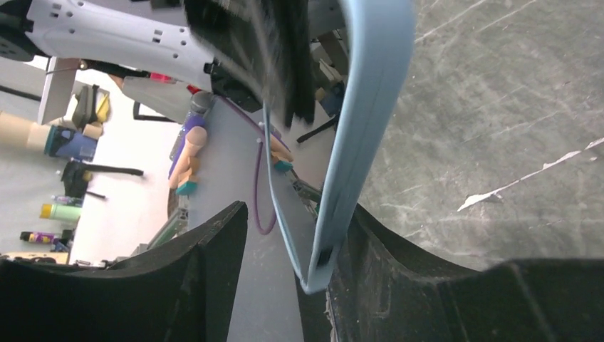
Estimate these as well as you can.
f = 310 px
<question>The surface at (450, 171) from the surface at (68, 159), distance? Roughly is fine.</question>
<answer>Approximately 2887 mm.</answer>
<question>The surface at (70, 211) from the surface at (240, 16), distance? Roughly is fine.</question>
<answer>Approximately 2635 mm.</answer>
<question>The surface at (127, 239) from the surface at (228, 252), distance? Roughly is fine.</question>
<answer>Approximately 2514 mm.</answer>
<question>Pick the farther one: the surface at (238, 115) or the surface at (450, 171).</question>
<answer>The surface at (238, 115).</answer>
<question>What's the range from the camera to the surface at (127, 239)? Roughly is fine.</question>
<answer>Approximately 2226 mm.</answer>
